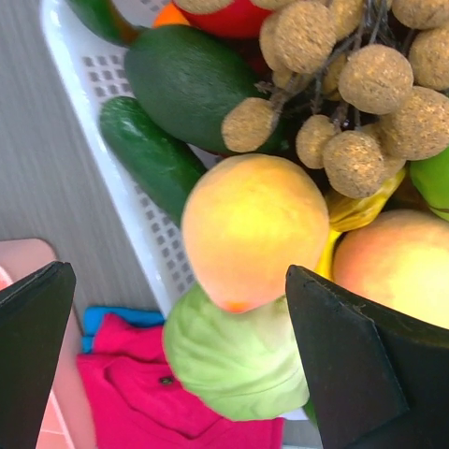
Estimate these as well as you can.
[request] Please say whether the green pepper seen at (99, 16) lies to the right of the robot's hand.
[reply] No.
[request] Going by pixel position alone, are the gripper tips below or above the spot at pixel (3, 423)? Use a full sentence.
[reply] In the camera image, the gripper tips are above the spot at pixel (3, 423).
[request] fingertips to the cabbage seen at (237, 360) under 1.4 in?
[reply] No.
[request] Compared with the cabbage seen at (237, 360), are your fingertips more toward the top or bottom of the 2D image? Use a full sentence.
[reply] The fingertips are closer to the top edge than the cabbage seen at (237, 360).
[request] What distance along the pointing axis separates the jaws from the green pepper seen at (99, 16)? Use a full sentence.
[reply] Counting only the direction the gripper points, the green pepper seen at (99, 16) is ahead of the jaw tips by 15.9 cm.
